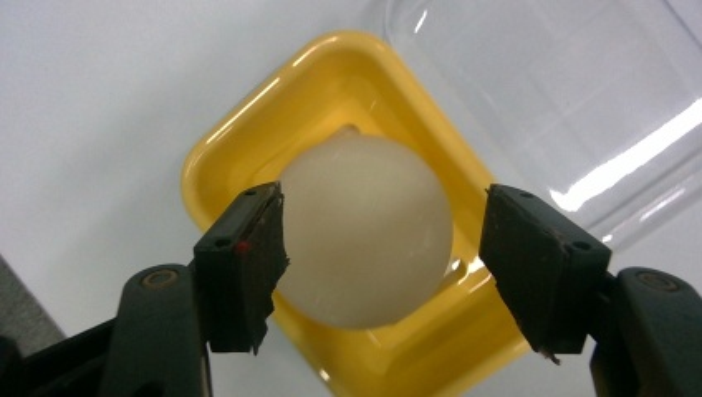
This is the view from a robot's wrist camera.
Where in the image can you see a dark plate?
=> Not in this picture
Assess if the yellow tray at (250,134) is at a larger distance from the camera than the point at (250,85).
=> Nope
